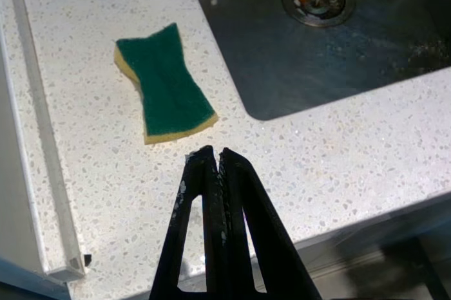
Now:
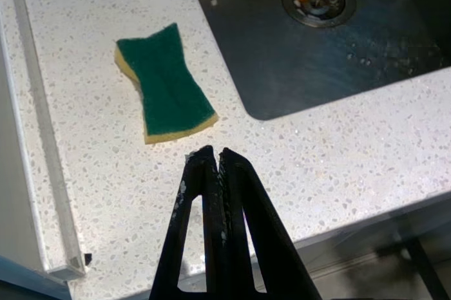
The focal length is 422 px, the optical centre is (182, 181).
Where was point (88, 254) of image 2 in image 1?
[88, 255]
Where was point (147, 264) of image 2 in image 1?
[147, 265]
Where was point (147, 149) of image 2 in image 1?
[146, 149]
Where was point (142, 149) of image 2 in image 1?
[141, 149]
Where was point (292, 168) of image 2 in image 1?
[293, 168]
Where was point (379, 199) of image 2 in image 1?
[380, 199]
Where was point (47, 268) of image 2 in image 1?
[46, 270]
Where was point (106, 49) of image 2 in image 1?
[106, 49]
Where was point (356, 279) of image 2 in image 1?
[356, 278]
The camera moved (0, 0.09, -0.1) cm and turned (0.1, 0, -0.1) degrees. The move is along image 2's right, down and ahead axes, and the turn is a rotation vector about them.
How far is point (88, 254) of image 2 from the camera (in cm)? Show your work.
Match in image 1: (88, 255)
Lens distortion: small
Without the rotation = (88, 255) rotated by (-0.1, 0, 0.1) degrees = (88, 256)
Shift in y = 256 - 254 = 2 px, too small to triangulate
Depth: about 28.3 cm
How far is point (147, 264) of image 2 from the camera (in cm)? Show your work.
Match in image 1: (147, 265)
Lens distortion: small
Without the rotation = (147, 265) rotated by (-0.1, 0, 0.1) degrees = (147, 266)
Shift in y = 266 - 264 = 2 px, too small to triangulate
Depth: about 28.2 cm
